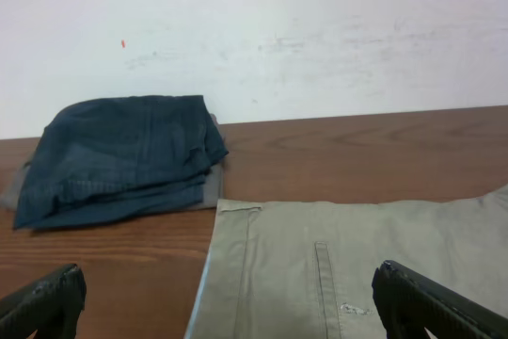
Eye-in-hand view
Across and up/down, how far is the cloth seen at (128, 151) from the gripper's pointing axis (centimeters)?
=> 14.1 left, 9.2 down
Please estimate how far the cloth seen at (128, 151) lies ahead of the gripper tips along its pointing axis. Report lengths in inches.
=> 12.7
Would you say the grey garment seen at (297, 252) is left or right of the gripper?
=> right
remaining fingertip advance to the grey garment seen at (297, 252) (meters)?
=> 0.177
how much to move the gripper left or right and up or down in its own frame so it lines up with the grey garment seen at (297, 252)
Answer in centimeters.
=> 7.1 right, 14.5 down
